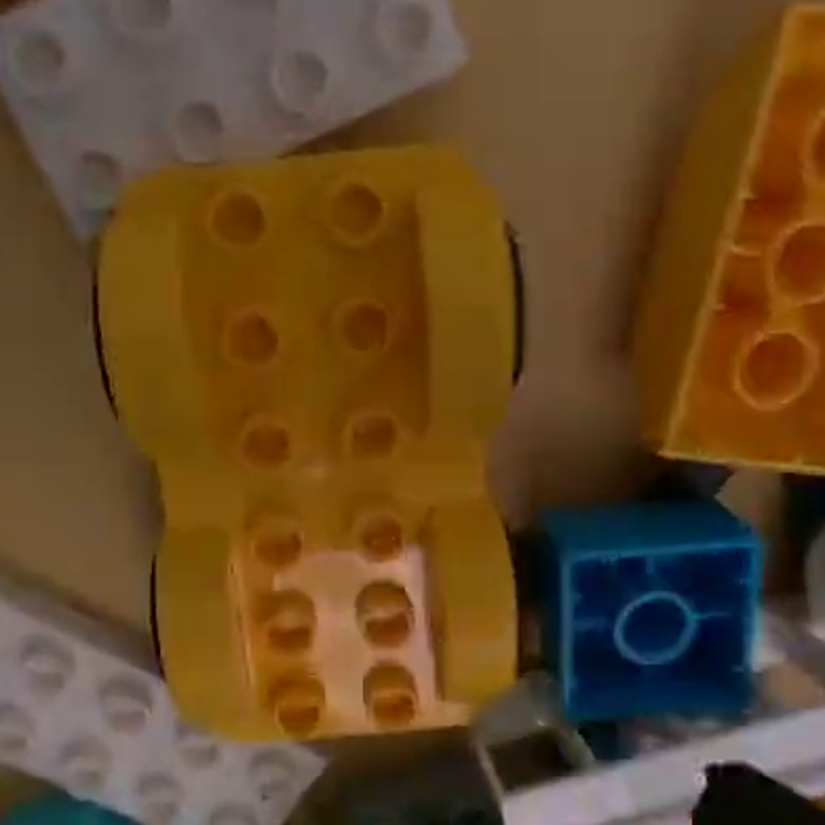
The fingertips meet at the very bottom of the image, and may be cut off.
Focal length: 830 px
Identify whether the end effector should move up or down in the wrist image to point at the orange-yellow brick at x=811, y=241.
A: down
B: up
B
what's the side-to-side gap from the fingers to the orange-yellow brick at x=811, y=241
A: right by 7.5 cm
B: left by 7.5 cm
A
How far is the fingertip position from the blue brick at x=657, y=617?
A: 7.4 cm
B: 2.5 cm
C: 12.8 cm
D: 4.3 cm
A
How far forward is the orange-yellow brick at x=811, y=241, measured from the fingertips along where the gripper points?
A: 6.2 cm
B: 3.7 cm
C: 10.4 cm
A
